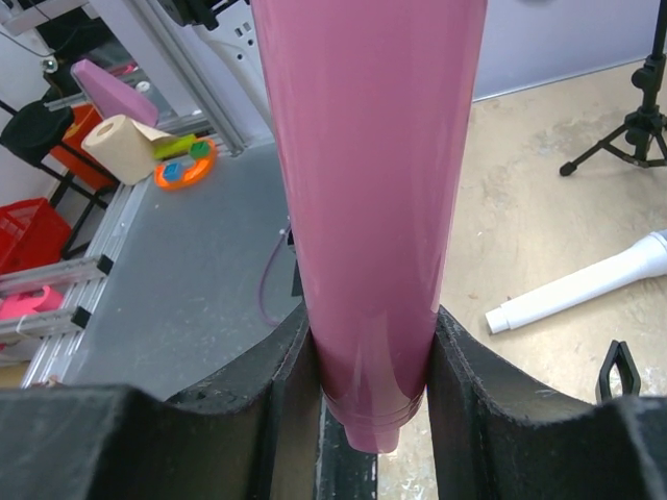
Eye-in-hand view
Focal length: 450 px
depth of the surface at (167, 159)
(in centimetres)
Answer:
101 centimetres
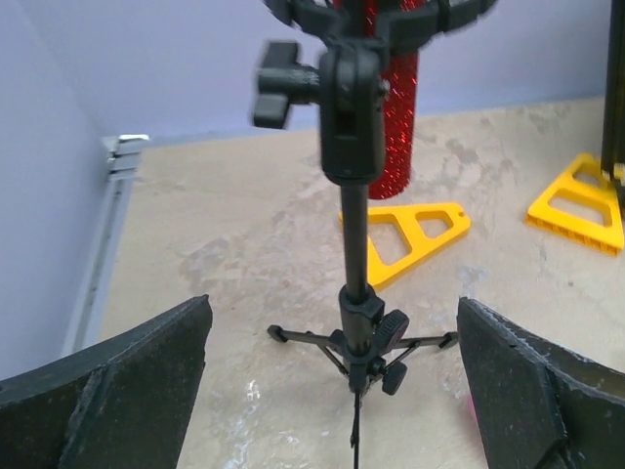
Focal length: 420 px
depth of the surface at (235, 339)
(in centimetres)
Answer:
38 centimetres
